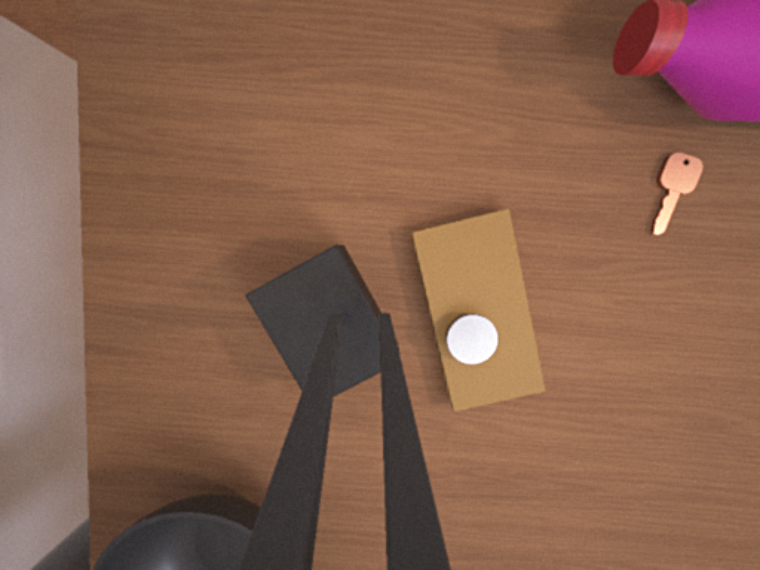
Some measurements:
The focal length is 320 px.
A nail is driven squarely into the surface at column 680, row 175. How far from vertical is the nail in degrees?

about 0 degrees

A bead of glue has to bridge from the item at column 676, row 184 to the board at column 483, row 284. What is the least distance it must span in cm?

about 8.8 centimeters

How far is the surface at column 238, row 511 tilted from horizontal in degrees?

about 72 degrees

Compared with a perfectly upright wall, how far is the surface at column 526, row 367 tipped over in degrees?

about 90 degrees

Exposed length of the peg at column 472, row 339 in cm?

about 0.7 centimeters

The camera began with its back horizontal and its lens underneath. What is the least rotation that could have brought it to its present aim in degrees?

about 6 degrees

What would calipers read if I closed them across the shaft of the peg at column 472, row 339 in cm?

about 3.0 centimeters

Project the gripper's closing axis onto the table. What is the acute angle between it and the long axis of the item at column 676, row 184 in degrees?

about 70 degrees

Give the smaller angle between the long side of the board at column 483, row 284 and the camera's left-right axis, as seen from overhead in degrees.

about 76 degrees

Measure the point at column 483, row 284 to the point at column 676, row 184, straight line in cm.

about 13.4 centimeters

